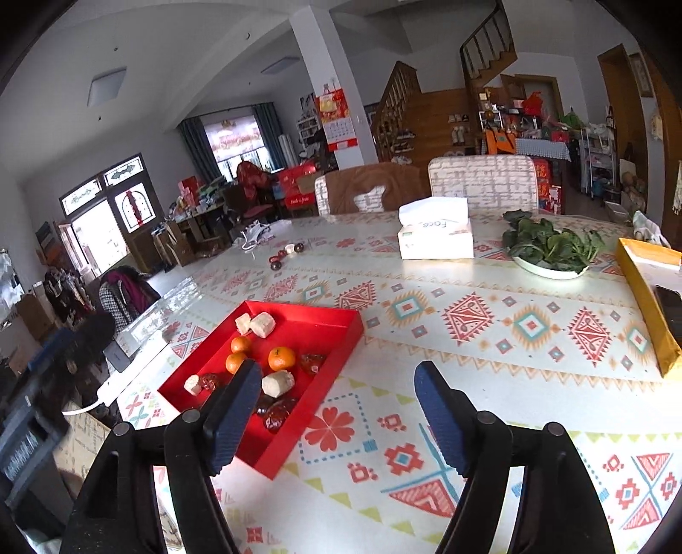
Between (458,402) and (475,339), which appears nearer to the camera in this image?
(458,402)

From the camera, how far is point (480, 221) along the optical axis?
1.796ft

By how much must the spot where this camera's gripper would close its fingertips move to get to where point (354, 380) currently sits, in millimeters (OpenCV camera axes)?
(20, 63, 161)

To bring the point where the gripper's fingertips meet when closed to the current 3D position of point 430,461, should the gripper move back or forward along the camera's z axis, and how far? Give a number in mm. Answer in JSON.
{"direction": "forward", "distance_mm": 56}

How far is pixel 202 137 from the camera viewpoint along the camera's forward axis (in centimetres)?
456.9

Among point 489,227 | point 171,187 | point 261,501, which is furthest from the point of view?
point 171,187

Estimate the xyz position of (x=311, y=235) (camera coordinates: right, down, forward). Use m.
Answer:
(-0.077, -0.179, 0.775)

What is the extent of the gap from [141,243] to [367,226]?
498.8cm

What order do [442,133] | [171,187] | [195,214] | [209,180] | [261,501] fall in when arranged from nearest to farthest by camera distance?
[261,501] < [442,133] < [195,214] < [171,187] < [209,180]

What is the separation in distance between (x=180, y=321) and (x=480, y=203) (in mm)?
990

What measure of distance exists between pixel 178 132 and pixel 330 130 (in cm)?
422.4

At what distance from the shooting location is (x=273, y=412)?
0.24 m

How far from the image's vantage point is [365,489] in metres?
0.18

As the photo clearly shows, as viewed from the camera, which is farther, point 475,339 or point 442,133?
point 442,133

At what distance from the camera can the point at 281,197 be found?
3543 millimetres

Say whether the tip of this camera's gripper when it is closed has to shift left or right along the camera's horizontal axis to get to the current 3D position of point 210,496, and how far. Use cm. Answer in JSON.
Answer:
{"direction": "left", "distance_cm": 3.2}

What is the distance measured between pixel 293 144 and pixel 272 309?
7.38 m

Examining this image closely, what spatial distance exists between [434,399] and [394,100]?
14.422 feet

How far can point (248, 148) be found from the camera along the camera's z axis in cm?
566.6

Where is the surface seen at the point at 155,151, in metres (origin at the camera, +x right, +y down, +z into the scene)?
(-3.727, -2.926, 3.823)

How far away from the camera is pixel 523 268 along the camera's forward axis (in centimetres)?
35.8

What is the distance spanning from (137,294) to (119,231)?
4078mm

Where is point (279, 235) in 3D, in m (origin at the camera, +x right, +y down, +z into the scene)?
(-0.198, -0.203, 0.873)

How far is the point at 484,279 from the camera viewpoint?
1.210 feet

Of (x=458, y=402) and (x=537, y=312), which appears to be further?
(x=537, y=312)

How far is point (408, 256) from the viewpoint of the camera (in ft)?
1.55

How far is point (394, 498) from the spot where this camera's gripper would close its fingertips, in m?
0.15
